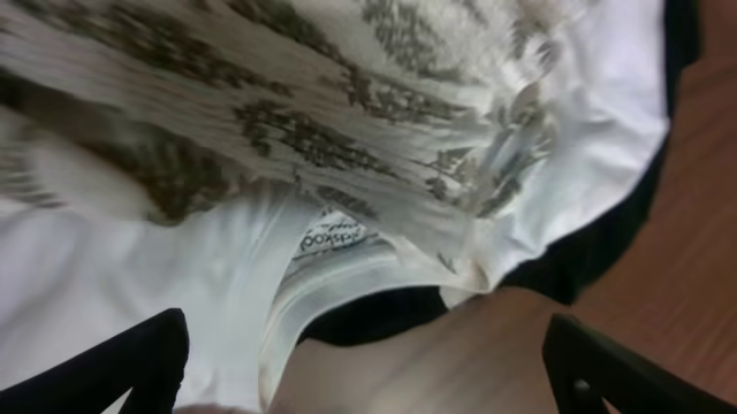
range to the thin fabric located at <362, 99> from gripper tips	9.3cm
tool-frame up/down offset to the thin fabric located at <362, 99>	up 4.8cm
